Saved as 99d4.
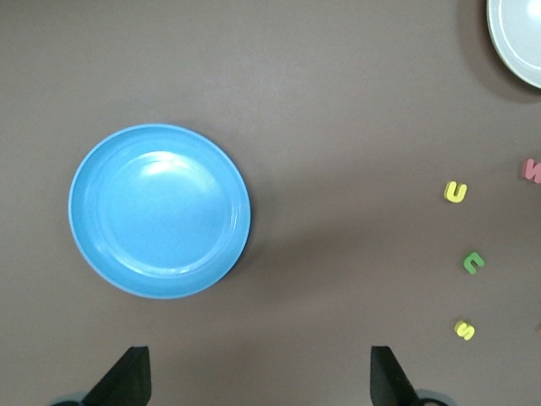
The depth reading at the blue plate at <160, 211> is 43.8 centimeters.
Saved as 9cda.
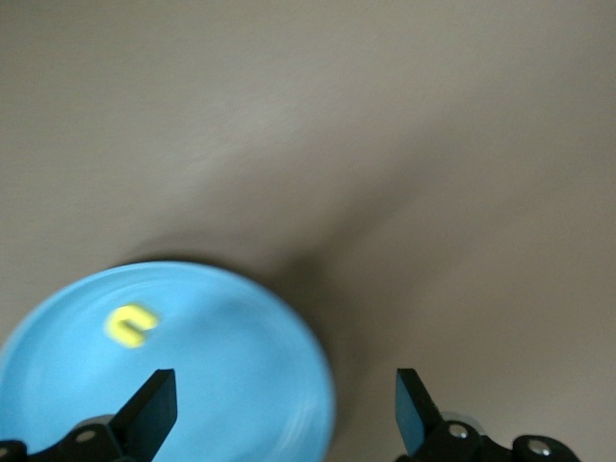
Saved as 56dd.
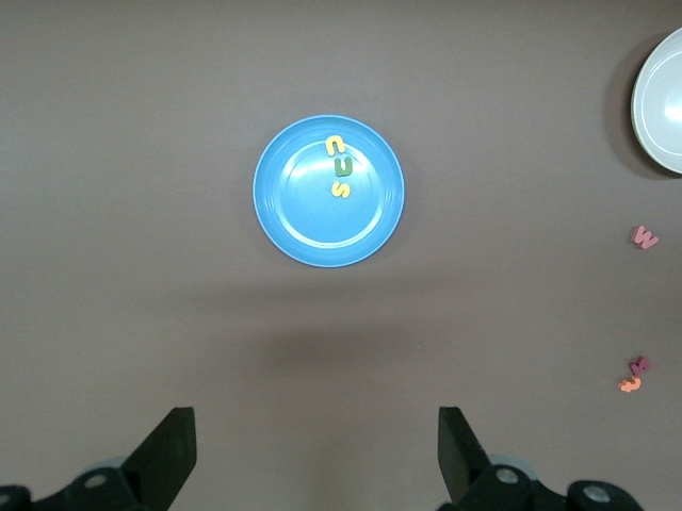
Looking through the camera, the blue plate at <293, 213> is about 55.9 centimeters away.
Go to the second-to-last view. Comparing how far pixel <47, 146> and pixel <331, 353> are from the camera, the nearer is pixel <47, 146>.
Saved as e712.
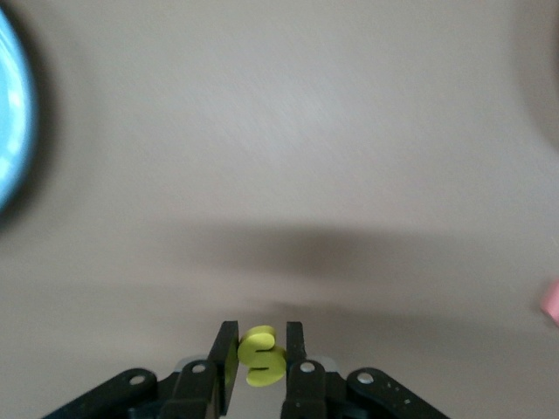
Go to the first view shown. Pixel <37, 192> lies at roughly 43.2 centimeters from the camera.
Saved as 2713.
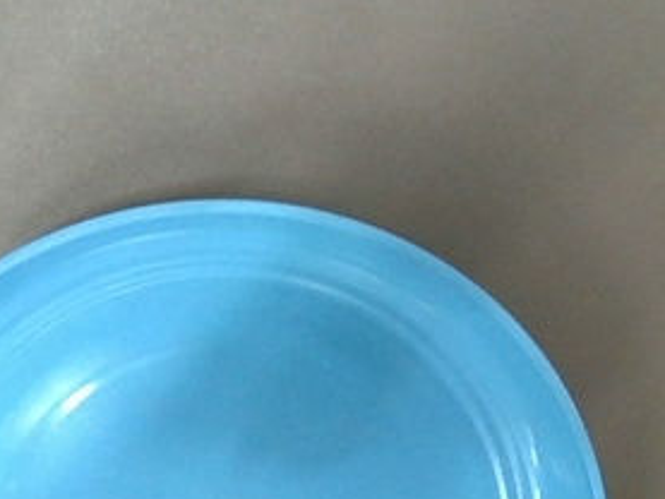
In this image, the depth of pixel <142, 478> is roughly 23.6 centimeters.
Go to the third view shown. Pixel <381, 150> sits 54.2 centimeters from the camera.
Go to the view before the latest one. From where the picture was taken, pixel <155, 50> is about 21.7 centimeters away.
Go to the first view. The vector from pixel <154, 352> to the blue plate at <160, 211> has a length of 18.2 centimeters.
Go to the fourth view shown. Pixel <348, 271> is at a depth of 22.7 centimeters.
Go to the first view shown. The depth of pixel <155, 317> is 46.4 centimeters.
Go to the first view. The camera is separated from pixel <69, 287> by 45.2 centimeters.
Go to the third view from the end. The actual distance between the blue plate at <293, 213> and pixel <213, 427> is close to 33.9 centimeters.
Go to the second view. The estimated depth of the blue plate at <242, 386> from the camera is 24.5 centimeters.
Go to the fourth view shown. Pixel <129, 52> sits 21.8 centimeters from the camera.
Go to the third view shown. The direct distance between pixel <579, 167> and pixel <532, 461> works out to 45.1 centimeters.
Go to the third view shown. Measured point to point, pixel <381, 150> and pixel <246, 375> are 36.9 centimeters apart.
